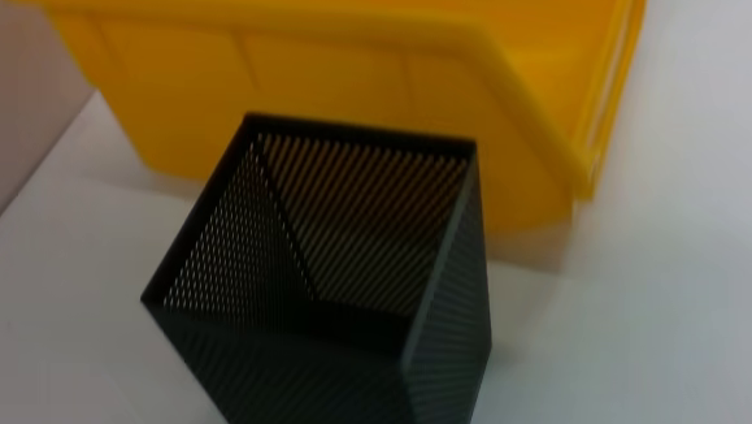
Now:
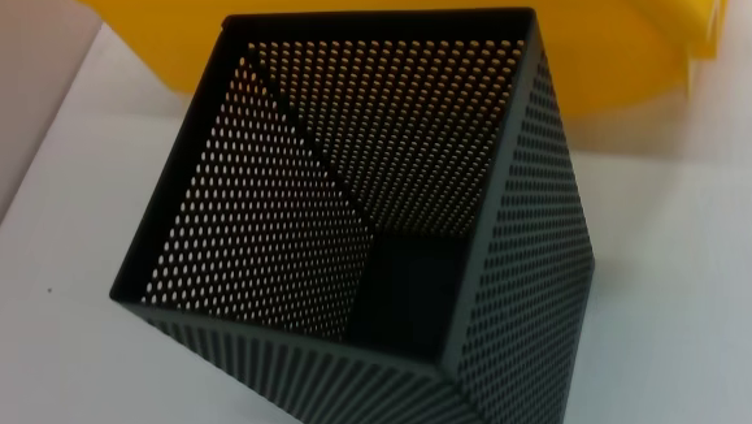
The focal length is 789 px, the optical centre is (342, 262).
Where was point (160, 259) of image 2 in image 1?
[176, 280]
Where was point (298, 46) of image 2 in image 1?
[296, 141]
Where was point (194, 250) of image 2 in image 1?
[198, 280]
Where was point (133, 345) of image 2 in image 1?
[88, 378]
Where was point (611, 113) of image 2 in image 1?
[511, 233]
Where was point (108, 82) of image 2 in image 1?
[87, 152]
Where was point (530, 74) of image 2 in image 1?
[468, 190]
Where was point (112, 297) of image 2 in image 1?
[142, 299]
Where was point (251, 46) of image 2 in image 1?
[260, 136]
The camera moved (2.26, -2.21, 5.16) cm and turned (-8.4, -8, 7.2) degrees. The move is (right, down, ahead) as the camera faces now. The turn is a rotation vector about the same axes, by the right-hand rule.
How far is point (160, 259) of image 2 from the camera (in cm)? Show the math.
Same point in image 1: (176, 280)
Lens distortion: small
With the camera's turn undone = (176, 280) rotated by (8.4, 8, -7.2) degrees = (284, 178)
Disparity in x = 284 - 160 = 124 px
Pixels from centre = 284 - 342 = -58 px
Depth = (focal length × move right - pixels from centre × move ahead) / disparity = (789 × 2.26 - (-58) × 5.16) / 124 = (1783.14 - (-299.28)) / 124 = 2082.42 / 124 = 16.8 cm
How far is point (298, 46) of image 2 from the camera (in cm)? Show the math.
Same point in image 1: (296, 141)
Lens distortion: small
With the camera's turn undone = (296, 141) rotated by (8.4, 8, -7.2) degrees = (384, 19)
Disparity in x = 384 - 298 = 86 px
Pixels from centre = 384 - 342 = 42 px
Depth = (focal length × move right - pixels from centre × move ahead) / disparity = (789 × 2.26 - 42 × 5.16) / 86 = (1783.14 - 216.72) / 86 = 1566.42 / 86 = 18.2 cm
